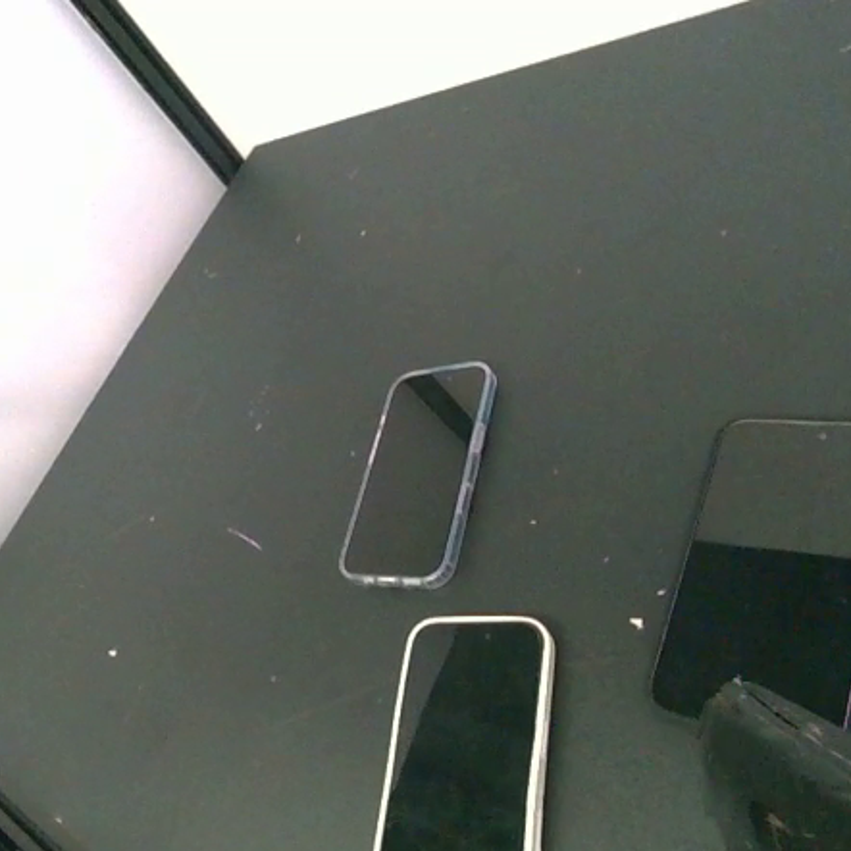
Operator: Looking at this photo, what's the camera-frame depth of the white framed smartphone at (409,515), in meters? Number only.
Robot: 0.445
